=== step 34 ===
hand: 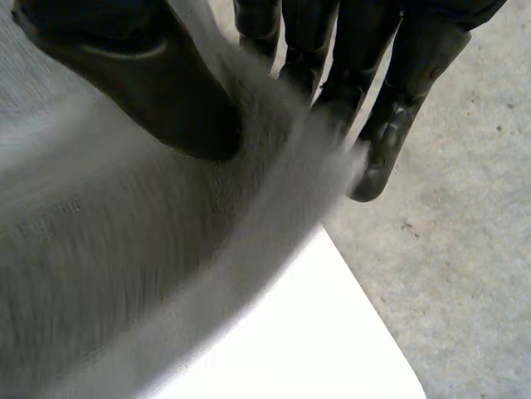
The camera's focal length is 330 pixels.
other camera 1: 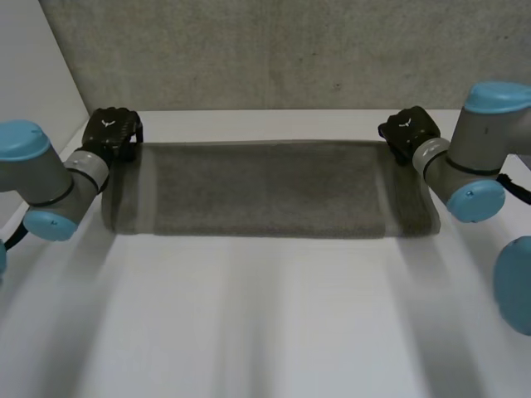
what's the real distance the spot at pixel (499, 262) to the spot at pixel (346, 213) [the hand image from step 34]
20.3 cm.
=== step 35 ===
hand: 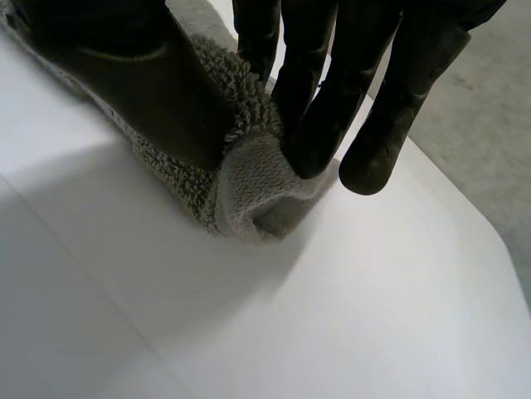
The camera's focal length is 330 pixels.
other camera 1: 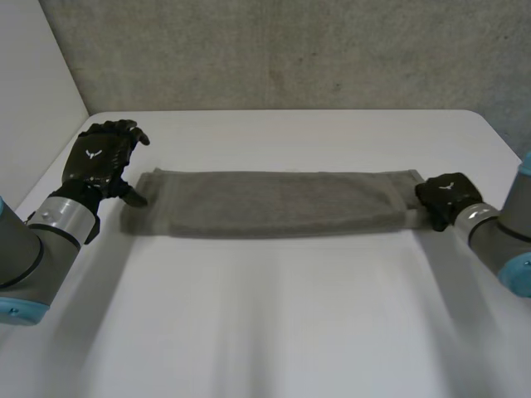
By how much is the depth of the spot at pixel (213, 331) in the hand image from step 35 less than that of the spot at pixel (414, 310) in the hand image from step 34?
33.4 cm.
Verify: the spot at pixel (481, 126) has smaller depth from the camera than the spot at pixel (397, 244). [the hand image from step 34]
Yep.
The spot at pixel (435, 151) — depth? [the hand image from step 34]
43.0 cm.
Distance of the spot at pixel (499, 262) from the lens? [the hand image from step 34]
41.8 cm.
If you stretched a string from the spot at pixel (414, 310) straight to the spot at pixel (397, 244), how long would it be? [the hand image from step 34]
10.0 cm.
